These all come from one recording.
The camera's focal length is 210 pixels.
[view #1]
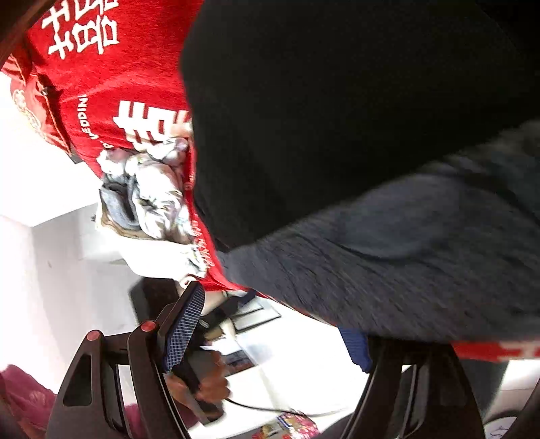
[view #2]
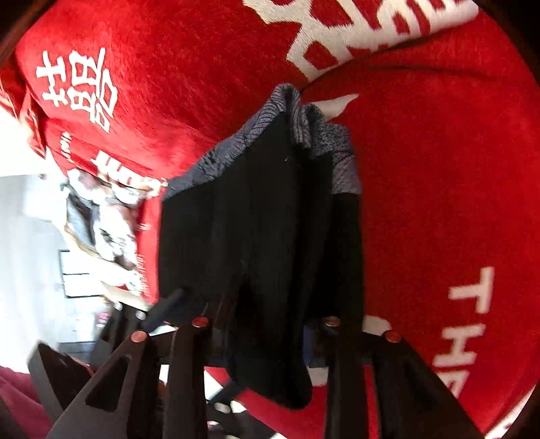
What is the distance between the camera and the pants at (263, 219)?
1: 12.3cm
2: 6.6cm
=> 1
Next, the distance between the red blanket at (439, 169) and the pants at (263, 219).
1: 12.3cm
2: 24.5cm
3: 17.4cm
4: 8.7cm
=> 1
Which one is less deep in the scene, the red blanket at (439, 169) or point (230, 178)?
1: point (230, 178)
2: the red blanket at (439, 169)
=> 2
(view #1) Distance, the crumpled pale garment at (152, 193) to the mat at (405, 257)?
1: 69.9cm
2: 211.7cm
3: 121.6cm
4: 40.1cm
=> 1
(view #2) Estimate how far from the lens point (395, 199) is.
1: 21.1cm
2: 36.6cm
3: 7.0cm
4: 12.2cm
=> 4
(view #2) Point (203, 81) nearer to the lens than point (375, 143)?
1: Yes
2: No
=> 2
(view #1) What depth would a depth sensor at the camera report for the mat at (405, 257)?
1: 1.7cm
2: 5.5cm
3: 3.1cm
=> 2
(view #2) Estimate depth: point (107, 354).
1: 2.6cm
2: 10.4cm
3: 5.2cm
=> 2
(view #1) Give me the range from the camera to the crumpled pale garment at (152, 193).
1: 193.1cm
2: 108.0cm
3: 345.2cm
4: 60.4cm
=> 4
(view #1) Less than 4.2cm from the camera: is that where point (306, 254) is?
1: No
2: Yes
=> 1
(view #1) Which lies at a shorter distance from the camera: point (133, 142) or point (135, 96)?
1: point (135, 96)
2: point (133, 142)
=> 1
